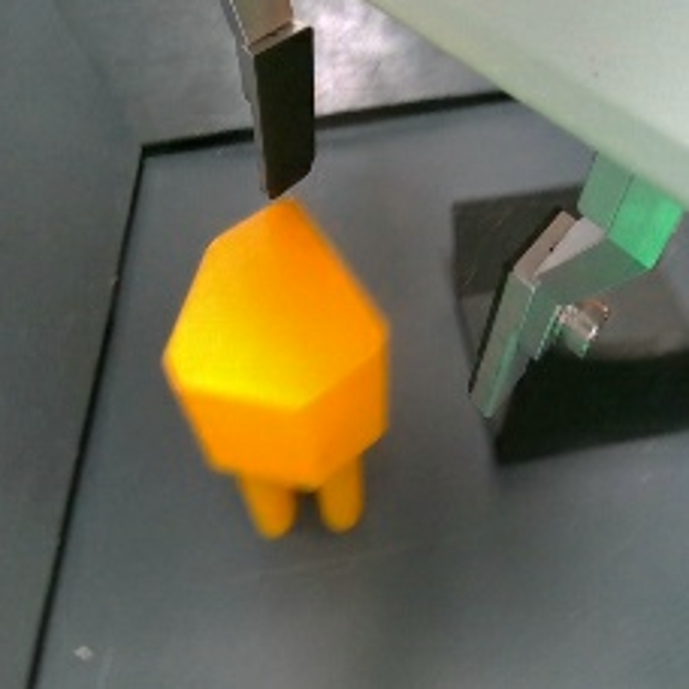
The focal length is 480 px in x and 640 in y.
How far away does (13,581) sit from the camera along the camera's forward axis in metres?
0.198

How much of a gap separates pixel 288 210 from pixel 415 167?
7.52 inches

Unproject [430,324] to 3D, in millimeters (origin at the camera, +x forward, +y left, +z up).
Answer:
(272, -49, 8)

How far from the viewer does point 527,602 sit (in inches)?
7.80

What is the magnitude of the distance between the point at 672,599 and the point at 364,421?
0.496 ft

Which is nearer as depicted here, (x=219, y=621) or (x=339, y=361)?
(x=339, y=361)

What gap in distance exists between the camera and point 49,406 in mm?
236

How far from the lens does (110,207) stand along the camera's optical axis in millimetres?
313

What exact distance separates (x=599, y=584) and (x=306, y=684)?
0.422 ft

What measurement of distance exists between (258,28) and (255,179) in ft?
0.663

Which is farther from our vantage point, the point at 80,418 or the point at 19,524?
the point at 80,418

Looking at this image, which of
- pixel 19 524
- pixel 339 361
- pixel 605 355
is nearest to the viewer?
pixel 339 361

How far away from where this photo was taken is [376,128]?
0.364 meters

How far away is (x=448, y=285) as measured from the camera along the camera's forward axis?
0.285m

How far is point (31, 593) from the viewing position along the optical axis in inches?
7.92

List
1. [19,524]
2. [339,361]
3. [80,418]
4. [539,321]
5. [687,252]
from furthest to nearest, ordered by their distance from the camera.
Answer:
[687,252] > [80,418] > [19,524] > [339,361] > [539,321]

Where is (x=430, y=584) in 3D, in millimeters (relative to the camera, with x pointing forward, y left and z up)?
(205, -38, -79)

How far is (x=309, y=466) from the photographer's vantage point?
152 mm

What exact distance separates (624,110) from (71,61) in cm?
37.6

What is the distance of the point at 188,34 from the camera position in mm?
350

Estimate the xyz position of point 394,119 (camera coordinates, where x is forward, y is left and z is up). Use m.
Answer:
(0.368, -0.039, 0.131)

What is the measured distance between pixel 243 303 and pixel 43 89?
252mm

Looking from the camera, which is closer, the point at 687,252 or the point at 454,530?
the point at 454,530
